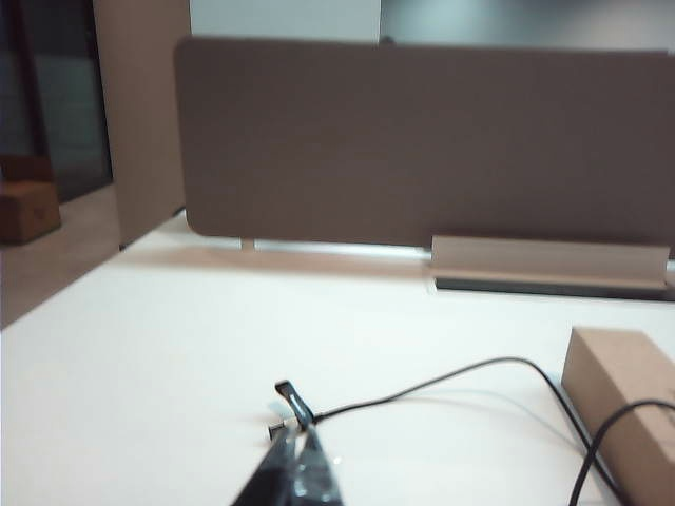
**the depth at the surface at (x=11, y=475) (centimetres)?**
35.2

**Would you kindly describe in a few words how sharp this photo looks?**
Slightly soft and blurry

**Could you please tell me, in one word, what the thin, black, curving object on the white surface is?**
Cable

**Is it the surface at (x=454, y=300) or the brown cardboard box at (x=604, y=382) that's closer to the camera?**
brown cardboard box at (x=604, y=382)

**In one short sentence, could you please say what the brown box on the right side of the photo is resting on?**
The brown box is on the white table.

